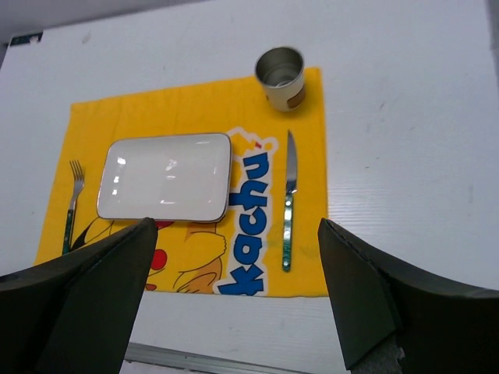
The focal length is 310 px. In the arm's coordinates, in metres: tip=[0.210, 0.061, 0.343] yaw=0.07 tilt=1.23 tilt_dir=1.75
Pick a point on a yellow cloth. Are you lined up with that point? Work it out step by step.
Yellow cloth: at (195, 260)
Spot straight below the gripper: (307, 271)
Gap right in the picture ≈ -0.181 m
Gap up in the picture ≈ 0.019 m
Picture right, in the arm's axes = (cos(yaw), sin(yaw)) = (cos(0.07), sin(0.07)) = (0.998, 0.070)
Picture up, in the arm's axes = (-sin(yaw), cos(yaw)) = (-0.070, 0.998)
Move = gap right · picture right + gap up · picture up = -0.181 · (0.998, 0.070) + 0.019 · (-0.070, 0.998) = (-0.182, 0.006) m
Target = tip + move = (0.210, 0.061) + (-0.182, 0.006) = (0.028, 0.067) m
Distance to move = √((-0.182)² + 0.006²) = 0.182 m
Lined up (within 0.02 m)? 0.182 ≥ 0.02, so no
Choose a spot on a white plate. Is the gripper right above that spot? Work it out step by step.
White plate: at (167, 178)
Spot straight below the gripper: (307, 271)
Gap right in the picture ≈ -0.233 m
Gap up in the picture ≈ 0.159 m
Picture right, in the arm's axes = (cos(yaw), sin(yaw)) = (cos(0.07), sin(0.07)) = (0.998, 0.070)
Picture up, in the arm's axes = (-sin(yaw), cos(yaw)) = (-0.070, 0.998)
Move = gap right · picture right + gap up · picture up = -0.233 · (0.998, 0.070) + 0.159 · (-0.070, 0.998) = (-0.244, 0.142) m
Target = tip + move = (0.210, 0.061) + (-0.244, 0.142) = (-0.034, 0.203) m
Distance to move = √((-0.244)² + 0.142²) = 0.282 m
Lined up (within 0.02 m)? 0.282 ≥ 0.02, so no
